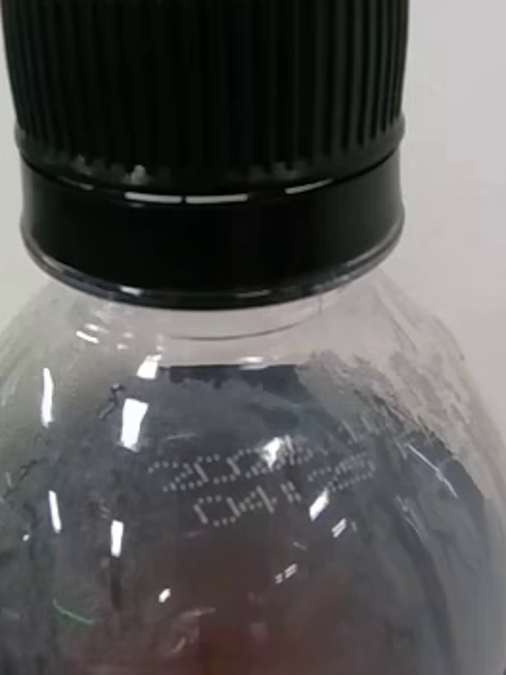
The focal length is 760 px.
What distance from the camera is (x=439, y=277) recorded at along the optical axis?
0.23 metres

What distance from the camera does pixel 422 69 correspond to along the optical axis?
0.21 meters

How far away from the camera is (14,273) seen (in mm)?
326

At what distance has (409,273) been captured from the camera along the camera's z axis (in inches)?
9.10

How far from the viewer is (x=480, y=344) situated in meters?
0.23

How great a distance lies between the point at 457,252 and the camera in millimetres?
220
